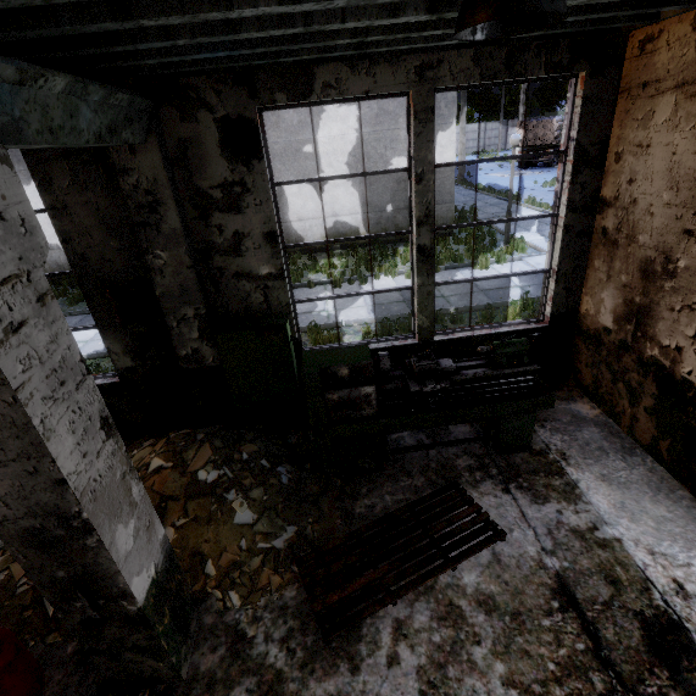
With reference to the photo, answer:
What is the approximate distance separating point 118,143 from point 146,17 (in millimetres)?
1570

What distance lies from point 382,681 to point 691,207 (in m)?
5.06

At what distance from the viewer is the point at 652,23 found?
381cm

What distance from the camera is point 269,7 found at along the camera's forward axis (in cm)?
219

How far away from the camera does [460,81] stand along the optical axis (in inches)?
165

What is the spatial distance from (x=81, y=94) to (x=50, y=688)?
4.67 m

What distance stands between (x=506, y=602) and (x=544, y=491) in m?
1.41

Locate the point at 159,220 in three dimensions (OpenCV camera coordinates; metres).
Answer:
(-2.15, -1.47, 4.40)

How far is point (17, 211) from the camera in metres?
2.02

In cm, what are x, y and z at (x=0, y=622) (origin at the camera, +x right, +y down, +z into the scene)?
(-331, 260, 383)

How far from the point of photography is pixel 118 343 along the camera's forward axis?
210 inches

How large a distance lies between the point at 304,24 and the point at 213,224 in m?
2.57

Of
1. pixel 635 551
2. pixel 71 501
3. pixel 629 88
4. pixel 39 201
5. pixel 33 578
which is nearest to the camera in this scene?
pixel 71 501

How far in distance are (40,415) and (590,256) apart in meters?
6.10

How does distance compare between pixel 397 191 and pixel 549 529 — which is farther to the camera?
pixel 397 191

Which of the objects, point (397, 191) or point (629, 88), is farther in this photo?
point (397, 191)

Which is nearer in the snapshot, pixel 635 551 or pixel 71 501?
pixel 71 501

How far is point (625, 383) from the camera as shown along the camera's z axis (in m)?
4.99

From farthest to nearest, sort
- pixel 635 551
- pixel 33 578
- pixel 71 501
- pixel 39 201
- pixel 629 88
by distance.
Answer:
pixel 39 201
pixel 629 88
pixel 635 551
pixel 33 578
pixel 71 501

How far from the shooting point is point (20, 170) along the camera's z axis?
42.0 feet

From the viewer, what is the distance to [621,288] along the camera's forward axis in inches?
190

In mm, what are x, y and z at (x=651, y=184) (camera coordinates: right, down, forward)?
(3285, -1777, 4146)

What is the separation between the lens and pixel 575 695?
9.69 ft
